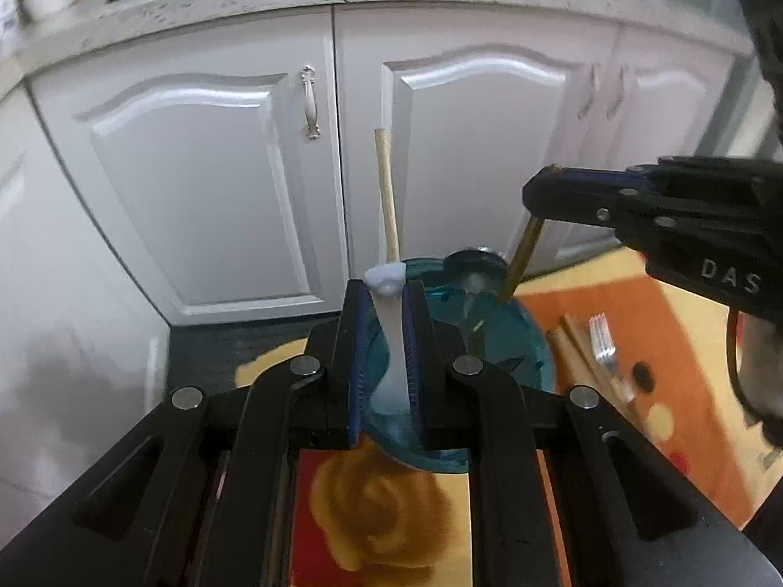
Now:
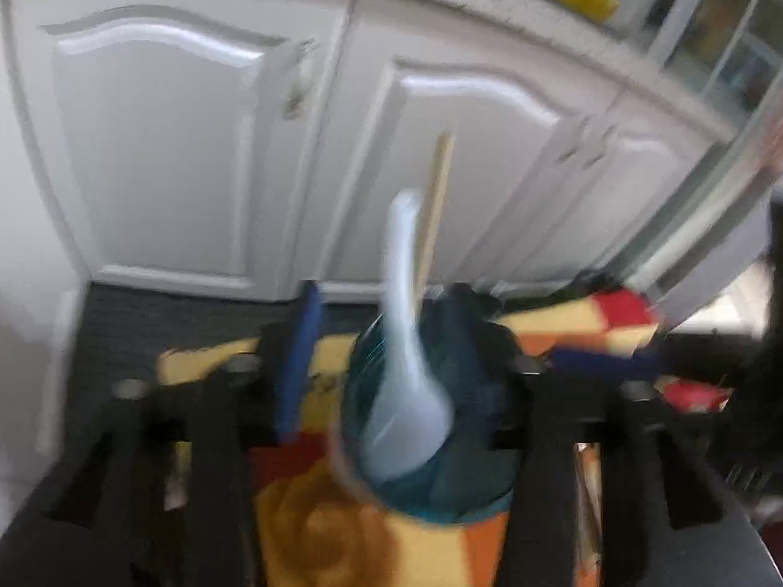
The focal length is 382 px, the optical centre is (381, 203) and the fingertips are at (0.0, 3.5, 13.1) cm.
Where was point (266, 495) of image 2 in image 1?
[325, 470]
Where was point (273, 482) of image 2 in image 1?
[330, 458]
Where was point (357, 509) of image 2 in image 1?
[408, 475]
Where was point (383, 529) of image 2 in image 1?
[433, 492]
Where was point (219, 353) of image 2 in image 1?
[277, 357]
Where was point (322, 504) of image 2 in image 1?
[376, 474]
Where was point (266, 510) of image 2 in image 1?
[325, 483]
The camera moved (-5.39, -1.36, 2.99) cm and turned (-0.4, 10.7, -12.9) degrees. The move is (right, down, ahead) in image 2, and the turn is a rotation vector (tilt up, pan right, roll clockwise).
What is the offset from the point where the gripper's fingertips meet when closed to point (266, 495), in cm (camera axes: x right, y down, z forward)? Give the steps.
Match in image 1: (325, 470)
Lens distortion: large, but it mostly cancels out here
Corrected for the turn = (325, 470) rotated by (0.4, -10.7, 12.9) degrees = (187, 454)
Disparity in x = 187 - 266 = -79 px
Pixels from centre = 187 - 381 = -194 px
Depth = (focal length × move right - pixels from centre × move ahead) / disparity = (382 × (-5.39) - (-194) × 2.99) / (-79) = (-2058.98 - (-580.06)) / (-79) = -1478.92 / (-79) = 18.7 cm
Right of the camera ≈ -7.5 cm
Down from the camera ≈ 19.1 cm
Offset = (right, down, depth) - fingertips = (-7.5, 19.1, 18.7) - (0.0, 3.5, 13.1) = (-7.5, 15.6, 5.6) cm
Would the fingertips close on that exact spot? no
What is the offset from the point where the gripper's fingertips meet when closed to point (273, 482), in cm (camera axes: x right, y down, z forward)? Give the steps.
Match in image 1: (330, 458)
Lens distortion: large, but it mostly cancels out here
Corrected for the turn = (330, 458) rotated by (0.4, -10.7, 12.9) degrees = (196, 442)
Disparity in x = 196 - 273 = -77 px
Pixels from centre = 196 - 381 = -185 px
Depth = (focal length × move right - pixels from centre × move ahead) / disparity = (382 × (-5.39) - (-185) × 2.99) / (-77) = (-2058.98 - (-553.15)) / (-77) = -1505.83 / (-77) = 19.6 cm
Right of the camera ≈ -7.2 cm
Down from the camera ≈ 18.5 cm
Offset = (right, down, depth) - fingertips = (-7.2, 18.5, 19.6) - (0.0, 3.5, 13.1) = (-7.2, 15.0, 6.5) cm
Would the fingertips close on that exact spot? no
